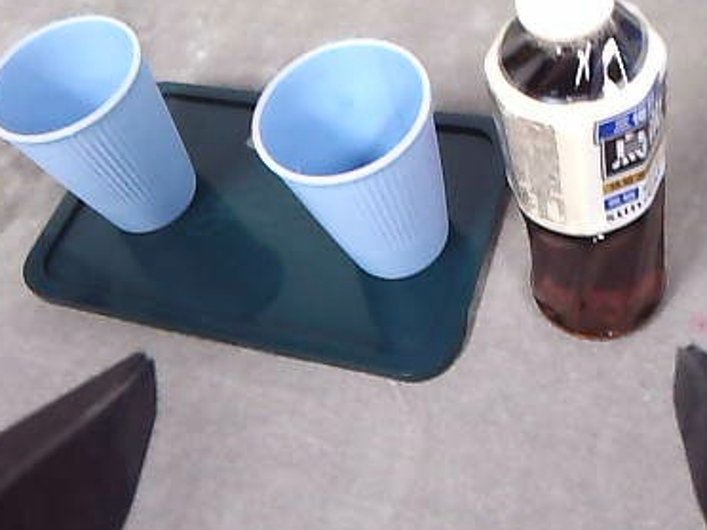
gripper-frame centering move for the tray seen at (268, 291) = left by 7.8 centimetres, down by 15.5 centimetres
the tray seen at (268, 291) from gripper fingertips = 34.8 centimetres
